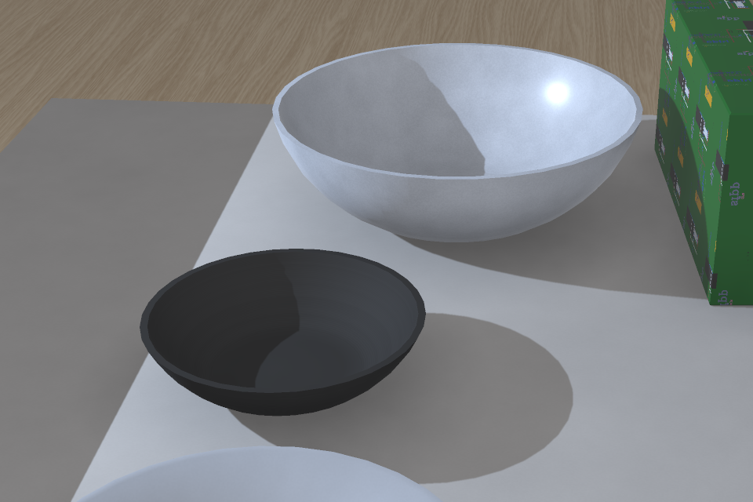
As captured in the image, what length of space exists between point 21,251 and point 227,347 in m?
0.148

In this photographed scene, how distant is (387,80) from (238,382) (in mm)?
252

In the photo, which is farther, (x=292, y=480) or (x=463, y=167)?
(x=463, y=167)

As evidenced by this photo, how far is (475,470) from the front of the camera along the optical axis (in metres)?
0.502

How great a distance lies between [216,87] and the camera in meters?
2.829

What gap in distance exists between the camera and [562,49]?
9.825 feet

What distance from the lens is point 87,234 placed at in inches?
26.77

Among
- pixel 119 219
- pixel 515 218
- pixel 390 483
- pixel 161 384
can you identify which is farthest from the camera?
pixel 119 219

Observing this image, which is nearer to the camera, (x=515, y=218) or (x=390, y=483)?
(x=390, y=483)

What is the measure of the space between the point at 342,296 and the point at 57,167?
9.45 inches

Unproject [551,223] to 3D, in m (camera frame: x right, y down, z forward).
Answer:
(0.086, -0.014, 0.680)

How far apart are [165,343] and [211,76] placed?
2388 millimetres

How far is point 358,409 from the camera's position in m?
0.538

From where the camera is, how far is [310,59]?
9.746 feet

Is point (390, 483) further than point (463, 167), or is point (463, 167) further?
point (463, 167)

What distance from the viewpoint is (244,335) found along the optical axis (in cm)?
58.0

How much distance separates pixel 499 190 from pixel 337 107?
157 millimetres

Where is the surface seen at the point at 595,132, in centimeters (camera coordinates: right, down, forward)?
(11.2, -6.1, 70.2)

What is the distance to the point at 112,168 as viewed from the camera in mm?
751

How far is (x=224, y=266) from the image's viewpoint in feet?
1.927

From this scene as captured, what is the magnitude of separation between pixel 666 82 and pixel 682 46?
50 millimetres

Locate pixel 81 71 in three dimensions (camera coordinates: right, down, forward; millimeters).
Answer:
(-629, -383, 2931)

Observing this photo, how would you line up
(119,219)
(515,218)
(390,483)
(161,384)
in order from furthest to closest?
(119,219) > (515,218) > (161,384) > (390,483)
